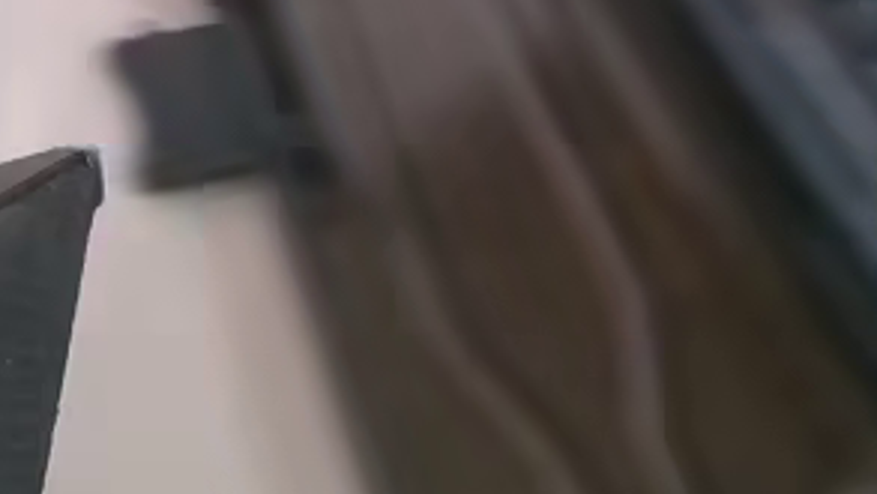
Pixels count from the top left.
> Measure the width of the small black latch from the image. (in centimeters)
around 2.2 cm
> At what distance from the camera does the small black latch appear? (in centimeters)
around 20.4 cm
